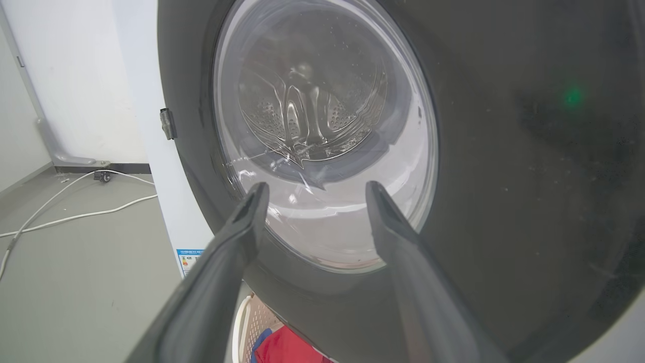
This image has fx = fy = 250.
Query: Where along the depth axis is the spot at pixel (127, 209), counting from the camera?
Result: 86.6 centimeters.
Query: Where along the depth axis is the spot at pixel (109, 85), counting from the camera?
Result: 87.3 centimeters.
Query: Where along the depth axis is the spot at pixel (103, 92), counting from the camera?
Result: 88.0 centimeters.
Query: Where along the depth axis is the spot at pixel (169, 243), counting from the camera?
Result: 74.5 centimeters.
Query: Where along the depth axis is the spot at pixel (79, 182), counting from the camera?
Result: 98.0 centimeters.
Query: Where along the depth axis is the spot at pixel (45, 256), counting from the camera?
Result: 66.4 centimeters.
